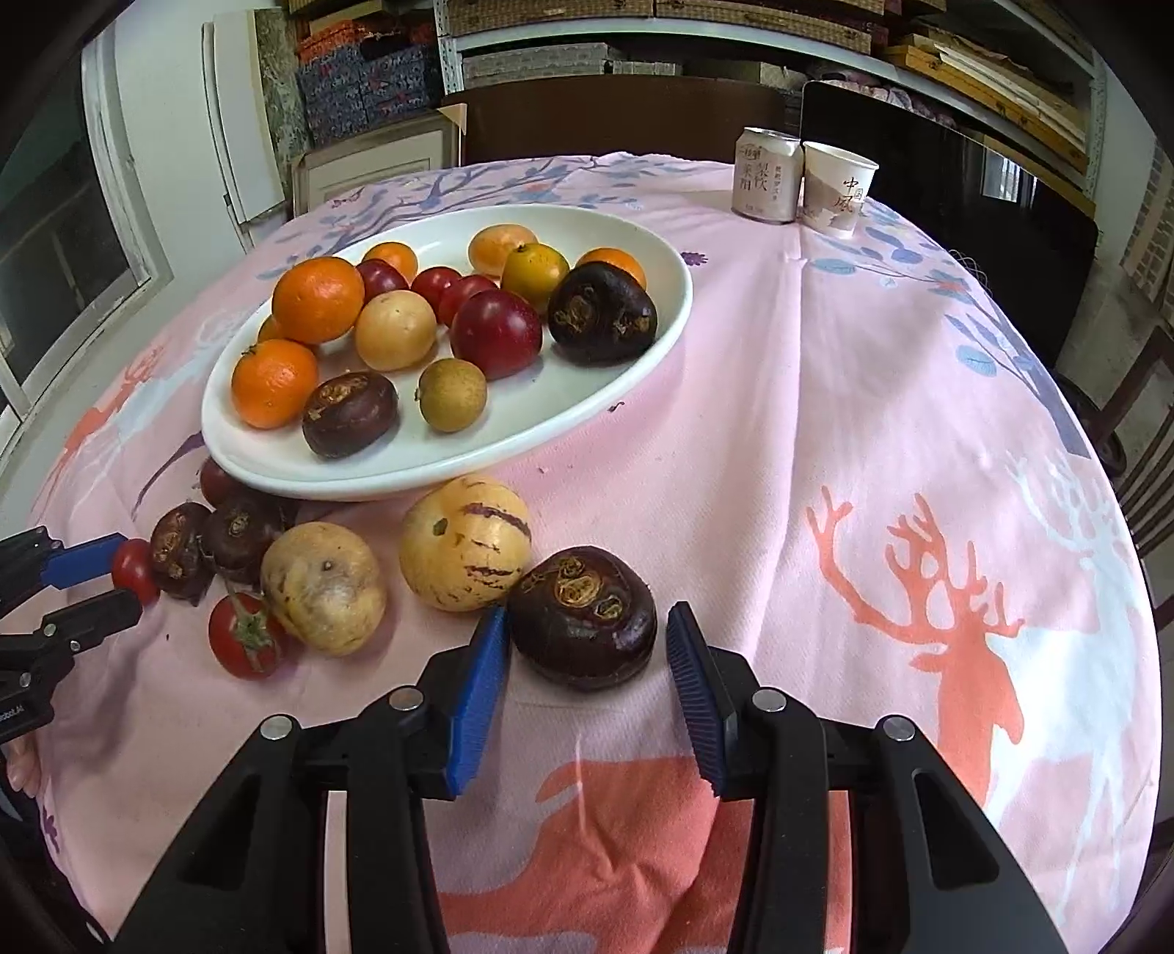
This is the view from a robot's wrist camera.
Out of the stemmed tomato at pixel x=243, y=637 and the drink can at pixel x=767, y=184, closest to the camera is the stemmed tomato.
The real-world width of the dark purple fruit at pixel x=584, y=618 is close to 4 centimeters.
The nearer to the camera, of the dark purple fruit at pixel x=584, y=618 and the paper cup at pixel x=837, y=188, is the dark purple fruit.
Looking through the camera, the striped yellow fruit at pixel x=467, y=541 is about 11 centimeters away.
